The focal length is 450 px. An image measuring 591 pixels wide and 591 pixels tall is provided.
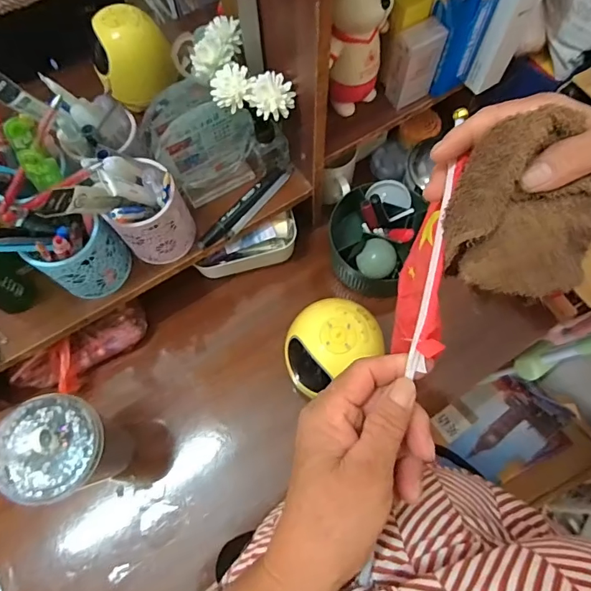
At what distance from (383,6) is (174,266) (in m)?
0.369

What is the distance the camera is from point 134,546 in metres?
0.566

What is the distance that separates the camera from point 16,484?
445 millimetres

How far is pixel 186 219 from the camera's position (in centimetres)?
53.7

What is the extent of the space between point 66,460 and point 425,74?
578mm

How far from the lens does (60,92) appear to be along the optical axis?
1.517 feet

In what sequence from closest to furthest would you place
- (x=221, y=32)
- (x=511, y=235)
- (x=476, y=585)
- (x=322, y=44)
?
(x=476, y=585) → (x=511, y=235) → (x=322, y=44) → (x=221, y=32)

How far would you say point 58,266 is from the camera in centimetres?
47.2

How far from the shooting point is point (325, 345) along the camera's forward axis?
49.0cm

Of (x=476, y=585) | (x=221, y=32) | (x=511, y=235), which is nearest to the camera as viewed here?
(x=476, y=585)

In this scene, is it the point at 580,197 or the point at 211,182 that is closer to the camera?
the point at 580,197

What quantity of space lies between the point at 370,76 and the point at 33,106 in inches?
14.30

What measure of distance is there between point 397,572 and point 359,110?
50.6 cm

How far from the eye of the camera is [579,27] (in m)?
0.513

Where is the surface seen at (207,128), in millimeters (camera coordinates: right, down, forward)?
(-98, -189, 503)

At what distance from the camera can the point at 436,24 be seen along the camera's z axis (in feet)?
1.621

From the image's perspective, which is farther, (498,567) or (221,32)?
(221,32)

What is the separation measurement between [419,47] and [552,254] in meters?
0.362

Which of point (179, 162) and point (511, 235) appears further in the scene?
point (179, 162)

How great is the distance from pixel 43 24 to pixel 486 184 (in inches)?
38.21

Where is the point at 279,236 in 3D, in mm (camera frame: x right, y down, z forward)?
(-20, -83, 621)

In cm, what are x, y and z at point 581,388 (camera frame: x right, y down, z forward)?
(64.9, 20.7, 99.9)

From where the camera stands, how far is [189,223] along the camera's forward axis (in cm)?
54.8
